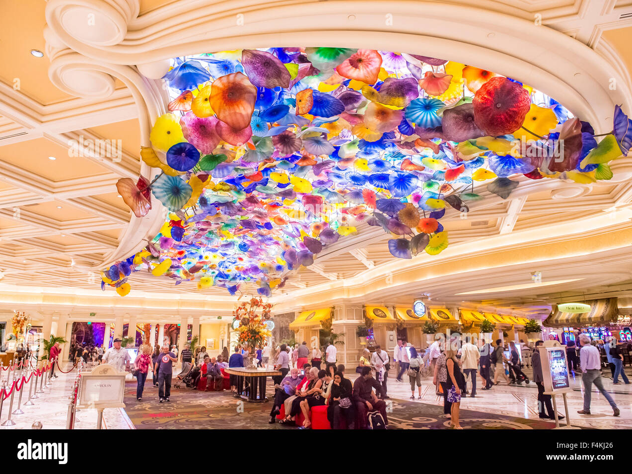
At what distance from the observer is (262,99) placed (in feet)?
12.6

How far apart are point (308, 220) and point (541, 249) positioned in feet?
21.2

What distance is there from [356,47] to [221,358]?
1226 centimetres

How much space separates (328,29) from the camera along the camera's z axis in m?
2.79

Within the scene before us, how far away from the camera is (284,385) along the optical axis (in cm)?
718

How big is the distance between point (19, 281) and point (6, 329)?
5.56 meters

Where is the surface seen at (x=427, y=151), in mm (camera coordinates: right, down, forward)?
(1369, -1051, 5030)

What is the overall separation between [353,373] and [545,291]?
8.42 metres

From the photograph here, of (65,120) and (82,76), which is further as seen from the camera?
(65,120)

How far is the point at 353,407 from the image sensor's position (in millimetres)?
5684

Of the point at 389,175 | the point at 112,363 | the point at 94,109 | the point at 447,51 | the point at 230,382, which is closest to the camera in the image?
the point at 447,51

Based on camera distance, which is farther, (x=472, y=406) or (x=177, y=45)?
(x=472, y=406)

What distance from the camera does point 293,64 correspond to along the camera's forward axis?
336 cm

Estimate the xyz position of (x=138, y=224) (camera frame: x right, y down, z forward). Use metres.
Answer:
(-3.23, -0.23, 7.43)

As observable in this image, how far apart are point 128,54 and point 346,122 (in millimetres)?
2140

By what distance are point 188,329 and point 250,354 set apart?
18.3m

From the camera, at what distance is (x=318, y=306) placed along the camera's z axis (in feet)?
64.8

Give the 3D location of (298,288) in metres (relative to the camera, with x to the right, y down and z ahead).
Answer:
(-0.91, 2.67, 21.33)

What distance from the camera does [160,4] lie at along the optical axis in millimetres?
2932

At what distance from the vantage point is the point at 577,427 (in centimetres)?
662

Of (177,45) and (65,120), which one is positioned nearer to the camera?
(177,45)

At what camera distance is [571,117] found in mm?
4231

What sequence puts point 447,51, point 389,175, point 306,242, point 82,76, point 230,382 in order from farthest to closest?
point 230,382 → point 306,242 → point 389,175 → point 82,76 → point 447,51
